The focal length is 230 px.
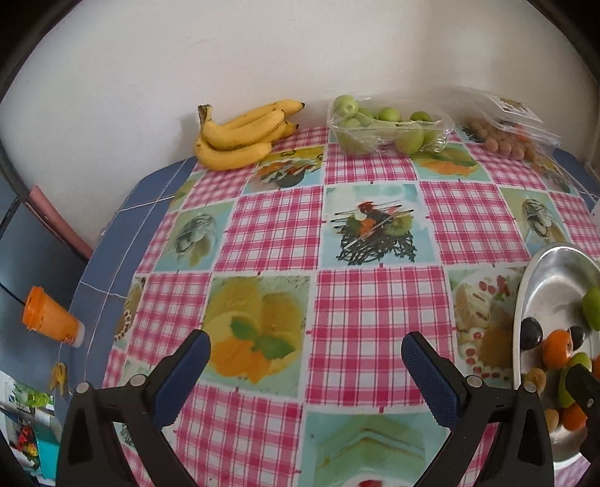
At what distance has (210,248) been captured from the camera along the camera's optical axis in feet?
0.903

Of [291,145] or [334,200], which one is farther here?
[291,145]

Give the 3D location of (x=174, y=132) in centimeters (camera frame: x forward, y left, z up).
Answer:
(42.2, 31.1, 31.4)

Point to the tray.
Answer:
(544, 277)

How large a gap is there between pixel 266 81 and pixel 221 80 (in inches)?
3.74

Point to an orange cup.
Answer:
(51, 317)

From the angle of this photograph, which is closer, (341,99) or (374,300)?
(374,300)

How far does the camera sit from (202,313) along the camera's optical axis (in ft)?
0.741

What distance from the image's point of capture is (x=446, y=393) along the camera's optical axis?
0.060 meters

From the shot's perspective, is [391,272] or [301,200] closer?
[391,272]

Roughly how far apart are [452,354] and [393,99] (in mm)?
412

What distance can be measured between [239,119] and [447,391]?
45.7 cm

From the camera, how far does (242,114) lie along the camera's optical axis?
385 mm

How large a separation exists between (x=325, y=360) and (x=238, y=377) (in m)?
0.079

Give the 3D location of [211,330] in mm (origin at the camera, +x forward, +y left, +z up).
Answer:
(213, 93, -67)

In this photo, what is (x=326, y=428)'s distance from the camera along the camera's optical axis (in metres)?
0.143

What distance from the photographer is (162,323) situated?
23.2 cm

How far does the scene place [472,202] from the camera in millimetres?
216

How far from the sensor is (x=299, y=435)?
0.469 feet
